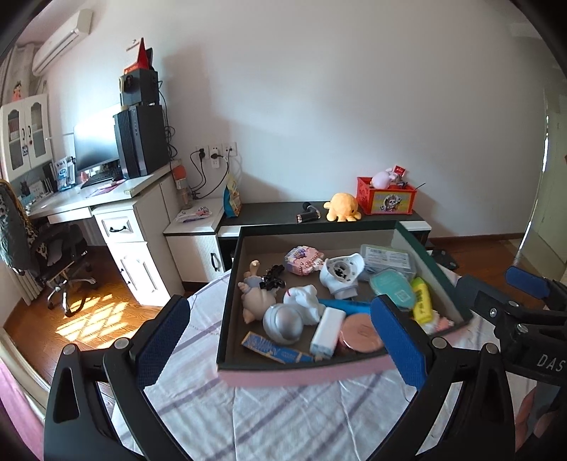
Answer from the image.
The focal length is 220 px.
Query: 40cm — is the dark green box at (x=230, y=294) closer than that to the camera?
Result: Yes.
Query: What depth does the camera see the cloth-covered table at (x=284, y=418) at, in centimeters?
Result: Its depth is about 15.1cm.
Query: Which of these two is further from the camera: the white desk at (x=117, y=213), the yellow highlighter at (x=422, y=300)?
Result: The white desk is the more distant one.
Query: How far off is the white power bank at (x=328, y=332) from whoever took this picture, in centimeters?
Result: I'd say 19.7cm.
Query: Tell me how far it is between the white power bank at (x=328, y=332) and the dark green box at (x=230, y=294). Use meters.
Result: Somewhere around 0.112m.
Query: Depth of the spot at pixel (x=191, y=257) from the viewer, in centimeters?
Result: About 111.9cm from the camera.
